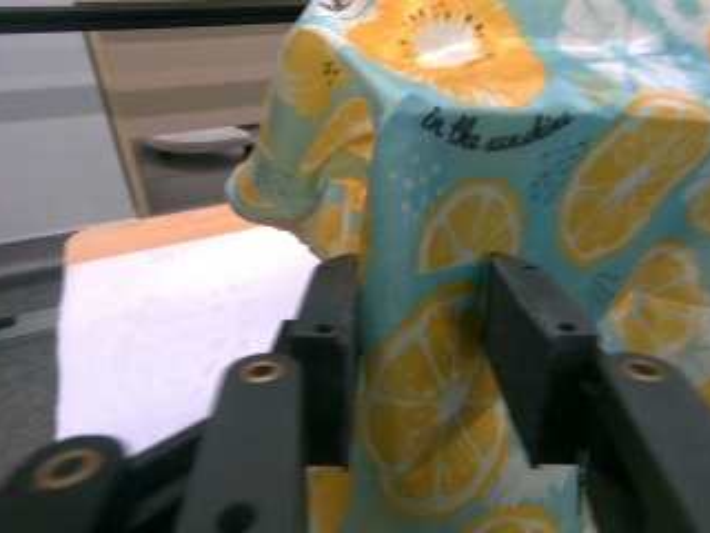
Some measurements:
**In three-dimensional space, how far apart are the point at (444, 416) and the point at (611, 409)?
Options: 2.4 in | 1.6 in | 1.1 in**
1.6 in

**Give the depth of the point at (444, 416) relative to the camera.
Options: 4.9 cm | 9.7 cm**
9.7 cm

